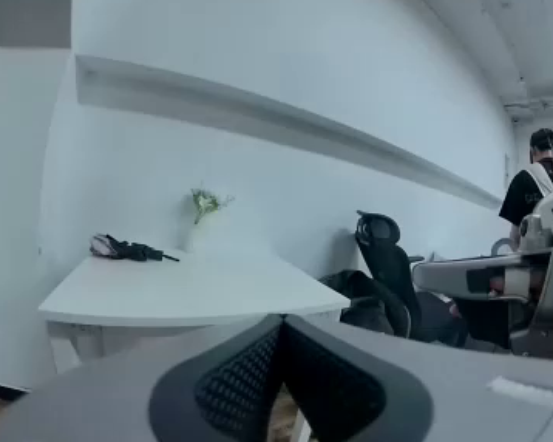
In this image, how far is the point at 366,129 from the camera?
123.2 centimetres

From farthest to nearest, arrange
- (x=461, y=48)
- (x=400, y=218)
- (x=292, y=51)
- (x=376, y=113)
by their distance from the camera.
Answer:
(x=461, y=48), (x=400, y=218), (x=376, y=113), (x=292, y=51)

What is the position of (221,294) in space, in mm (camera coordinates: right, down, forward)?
(-154, 209, 643)

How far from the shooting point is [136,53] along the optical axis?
67.8 centimetres

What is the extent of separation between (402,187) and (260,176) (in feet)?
3.926

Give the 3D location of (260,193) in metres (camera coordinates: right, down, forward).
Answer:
(-0.082, -0.136, 1.160)

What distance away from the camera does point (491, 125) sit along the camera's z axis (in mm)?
2386

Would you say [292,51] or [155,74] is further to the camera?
[292,51]

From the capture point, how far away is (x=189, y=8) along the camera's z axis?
2.366ft

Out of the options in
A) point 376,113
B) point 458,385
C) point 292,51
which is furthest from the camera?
point 376,113

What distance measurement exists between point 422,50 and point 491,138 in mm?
1994

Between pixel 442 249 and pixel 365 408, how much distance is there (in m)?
2.688

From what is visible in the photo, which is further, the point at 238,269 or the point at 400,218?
the point at 400,218

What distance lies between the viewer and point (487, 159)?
7.509ft

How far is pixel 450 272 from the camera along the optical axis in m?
0.164

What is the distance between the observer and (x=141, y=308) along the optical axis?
480 mm

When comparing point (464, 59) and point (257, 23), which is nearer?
point (257, 23)

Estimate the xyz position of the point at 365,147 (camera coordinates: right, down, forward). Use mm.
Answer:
(597, -488, 1453)

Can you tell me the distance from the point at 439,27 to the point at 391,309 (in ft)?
9.021

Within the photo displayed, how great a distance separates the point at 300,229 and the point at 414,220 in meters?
1.161

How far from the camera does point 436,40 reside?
1.597 m

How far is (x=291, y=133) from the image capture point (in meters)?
1.196

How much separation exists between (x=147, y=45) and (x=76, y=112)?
411 millimetres
